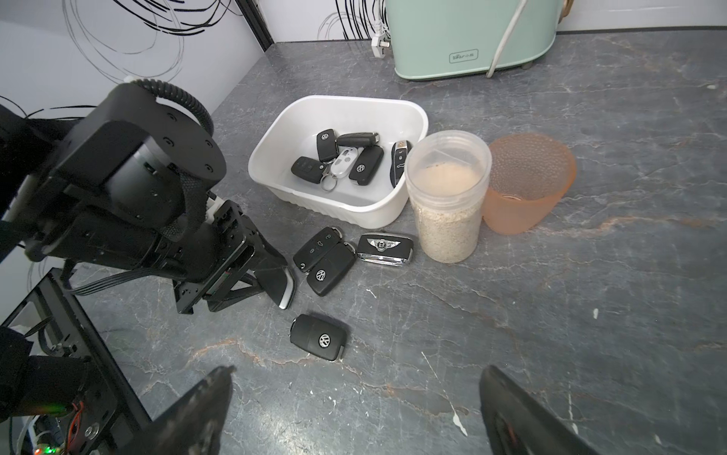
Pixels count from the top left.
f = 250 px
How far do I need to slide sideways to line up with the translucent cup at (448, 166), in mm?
71 millimetres to the right
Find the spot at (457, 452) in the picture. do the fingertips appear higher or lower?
Higher
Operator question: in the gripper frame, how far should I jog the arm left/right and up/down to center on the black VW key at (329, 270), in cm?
3.4 centimetres to the left; 9.6 centimetres down
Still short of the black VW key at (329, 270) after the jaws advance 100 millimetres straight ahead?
Yes
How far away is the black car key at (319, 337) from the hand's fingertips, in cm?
19.4 centimetres
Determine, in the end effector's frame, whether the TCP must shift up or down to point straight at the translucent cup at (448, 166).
Up
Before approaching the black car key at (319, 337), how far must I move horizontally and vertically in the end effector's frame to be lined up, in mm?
41 millimetres to the left; 135 millimetres down
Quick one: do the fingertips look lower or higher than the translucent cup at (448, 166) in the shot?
Lower
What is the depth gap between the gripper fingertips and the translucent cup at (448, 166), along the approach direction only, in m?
0.136 metres
